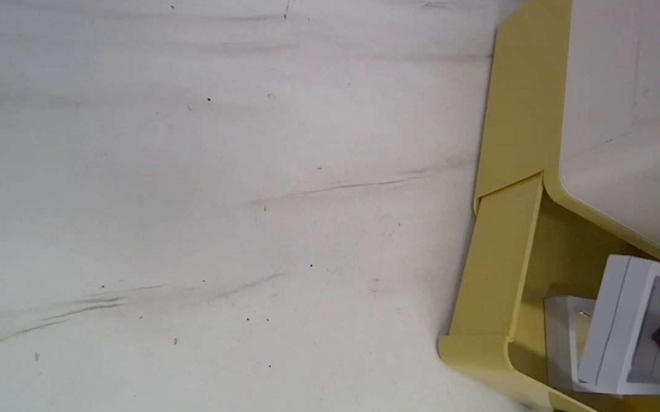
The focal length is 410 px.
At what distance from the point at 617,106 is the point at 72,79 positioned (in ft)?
1.065

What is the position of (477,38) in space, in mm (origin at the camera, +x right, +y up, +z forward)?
(127, 138, 422)

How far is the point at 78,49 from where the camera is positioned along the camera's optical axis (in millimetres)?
236

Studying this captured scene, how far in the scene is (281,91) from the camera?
0.989 ft

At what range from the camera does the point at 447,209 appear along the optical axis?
0.353 meters

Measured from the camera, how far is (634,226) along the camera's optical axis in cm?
31.5

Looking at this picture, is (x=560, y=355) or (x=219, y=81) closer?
(x=219, y=81)

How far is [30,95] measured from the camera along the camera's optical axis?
0.216 meters

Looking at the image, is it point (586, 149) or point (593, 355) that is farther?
point (586, 149)

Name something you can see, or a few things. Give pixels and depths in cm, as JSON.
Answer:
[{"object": "bare desk", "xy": [100, 206], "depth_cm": 21.9}]

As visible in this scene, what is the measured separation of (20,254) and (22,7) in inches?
5.39

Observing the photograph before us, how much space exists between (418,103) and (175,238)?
8.93 inches

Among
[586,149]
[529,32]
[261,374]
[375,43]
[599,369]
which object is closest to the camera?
[261,374]

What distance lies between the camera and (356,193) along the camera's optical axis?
311mm

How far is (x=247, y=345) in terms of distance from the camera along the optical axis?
0.792 feet

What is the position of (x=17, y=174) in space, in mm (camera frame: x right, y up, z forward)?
(-170, 17, 202)

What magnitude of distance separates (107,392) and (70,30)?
0.200 meters

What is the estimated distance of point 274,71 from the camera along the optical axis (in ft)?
0.993
